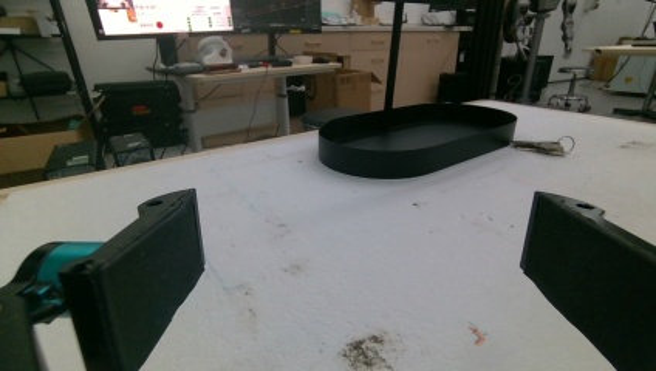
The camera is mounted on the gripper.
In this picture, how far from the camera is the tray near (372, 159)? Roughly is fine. I'd estimate 35cm.
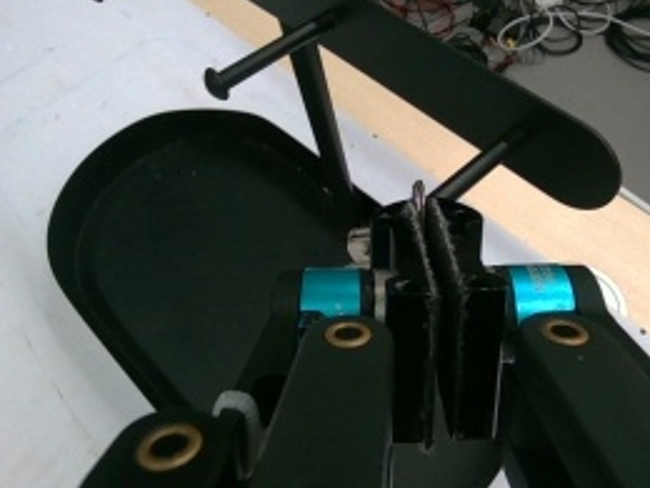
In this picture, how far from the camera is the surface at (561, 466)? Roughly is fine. I'd estimate 6cm.
